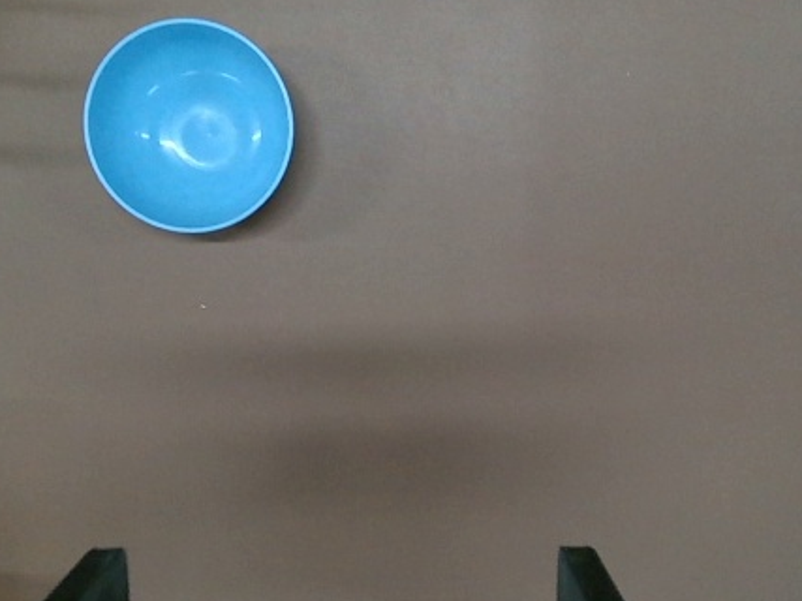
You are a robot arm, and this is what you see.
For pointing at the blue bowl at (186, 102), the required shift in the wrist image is up.
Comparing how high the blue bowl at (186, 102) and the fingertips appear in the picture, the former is higher.
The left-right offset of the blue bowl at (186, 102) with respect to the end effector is 0.130 m left.
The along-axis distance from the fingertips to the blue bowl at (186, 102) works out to 0.348 m.
